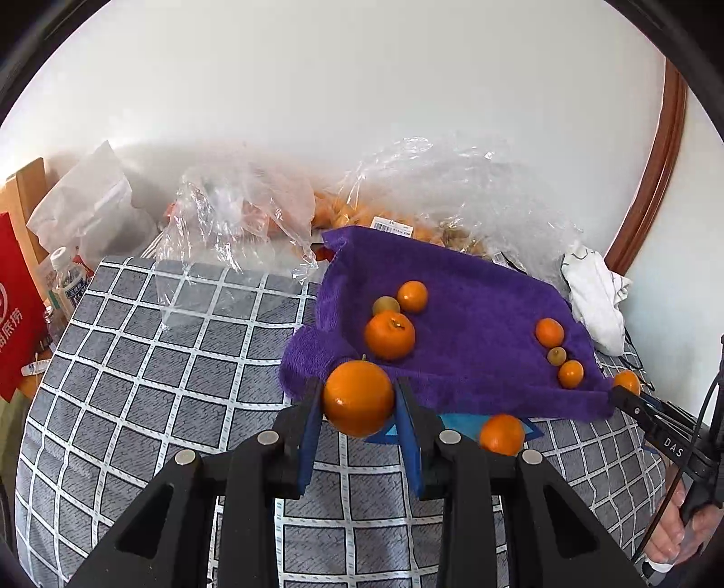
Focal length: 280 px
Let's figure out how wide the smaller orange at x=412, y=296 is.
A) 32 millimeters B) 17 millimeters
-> A) 32 millimeters
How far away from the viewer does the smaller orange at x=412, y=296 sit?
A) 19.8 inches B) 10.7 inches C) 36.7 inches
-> B) 10.7 inches
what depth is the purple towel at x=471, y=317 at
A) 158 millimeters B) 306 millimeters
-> B) 306 millimeters
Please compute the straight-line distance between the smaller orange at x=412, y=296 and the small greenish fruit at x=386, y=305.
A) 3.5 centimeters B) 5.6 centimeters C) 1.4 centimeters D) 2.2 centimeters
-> A) 3.5 centimeters
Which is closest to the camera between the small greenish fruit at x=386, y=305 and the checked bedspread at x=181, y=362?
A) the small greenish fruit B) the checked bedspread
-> B) the checked bedspread
